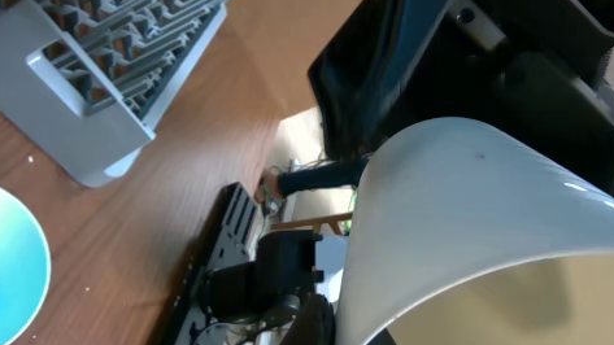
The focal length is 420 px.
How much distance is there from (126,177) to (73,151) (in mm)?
91

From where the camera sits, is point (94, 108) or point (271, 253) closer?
point (94, 108)

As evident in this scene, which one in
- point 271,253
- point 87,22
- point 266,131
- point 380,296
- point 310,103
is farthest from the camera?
point 310,103

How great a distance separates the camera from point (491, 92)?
0.160m

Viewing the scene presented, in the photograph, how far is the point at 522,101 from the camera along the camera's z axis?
0.511ft

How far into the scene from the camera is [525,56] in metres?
0.151

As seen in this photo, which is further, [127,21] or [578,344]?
[127,21]

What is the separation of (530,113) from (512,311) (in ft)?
0.267

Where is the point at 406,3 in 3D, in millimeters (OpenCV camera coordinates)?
(30, -51, 125)

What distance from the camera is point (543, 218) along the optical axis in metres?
0.061

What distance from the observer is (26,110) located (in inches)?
14.72

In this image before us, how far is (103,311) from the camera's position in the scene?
40.5 centimetres

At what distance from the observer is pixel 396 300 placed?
0.202 ft

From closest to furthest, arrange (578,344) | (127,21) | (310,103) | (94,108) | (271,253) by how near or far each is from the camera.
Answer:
(578,344)
(94,108)
(271,253)
(127,21)
(310,103)

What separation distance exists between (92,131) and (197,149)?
0.248 meters

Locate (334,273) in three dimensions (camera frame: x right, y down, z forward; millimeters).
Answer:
(29, 103, 435)

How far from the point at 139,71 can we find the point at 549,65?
0.471 metres

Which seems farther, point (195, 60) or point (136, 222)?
point (195, 60)

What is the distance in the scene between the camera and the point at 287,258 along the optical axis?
0.441 meters

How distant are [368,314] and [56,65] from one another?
1.225 feet

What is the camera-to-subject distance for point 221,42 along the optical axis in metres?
0.817

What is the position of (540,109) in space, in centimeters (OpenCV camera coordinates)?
(8.9, -2.4, 15.4)

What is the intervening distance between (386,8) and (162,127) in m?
0.497
